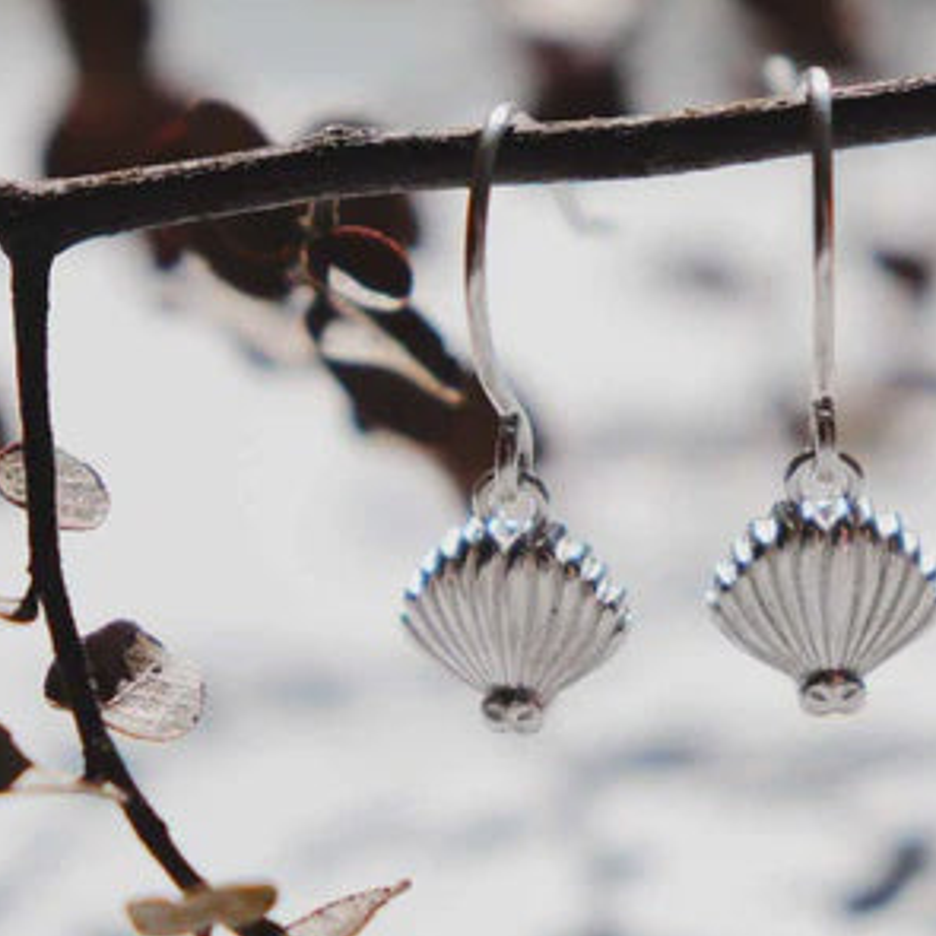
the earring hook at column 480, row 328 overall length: 1.9 cm
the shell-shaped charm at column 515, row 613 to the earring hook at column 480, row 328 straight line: 1.4 cm
